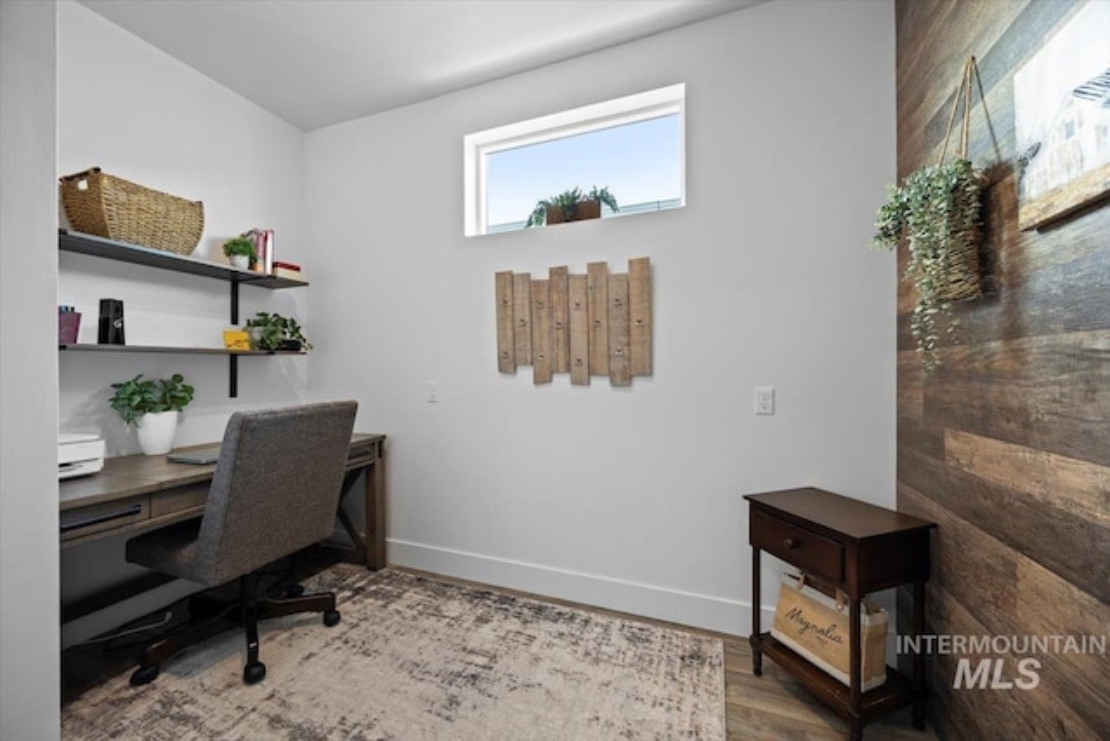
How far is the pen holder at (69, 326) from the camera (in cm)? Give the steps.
Edge pixels: (69, 311), (69, 345)
True size: about 12.6 cm
Size in pixels = 345 - 311 = 34 px
Focal length: about 490 px
Depth = focal length * true size / size in pixels = 490 * 12.6 / 34 = 181.6 cm
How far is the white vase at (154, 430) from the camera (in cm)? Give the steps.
Edge pixels: (157, 412), (157, 455)
True size: about 19.3 cm
Size in pixels = 455 - 412 = 43 px
Depth = focal length * true size / size in pixels = 490 * 19.3 / 43 = 219.9 cm
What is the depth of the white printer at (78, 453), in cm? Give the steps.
Edge pixels: (57, 456), (105, 456)
True size: about 17.1 cm
Size in pixels = 105 - 57 = 48 px
Depth = focal length * true size / size in pixels = 490 * 17.1 / 48 = 174.6 cm
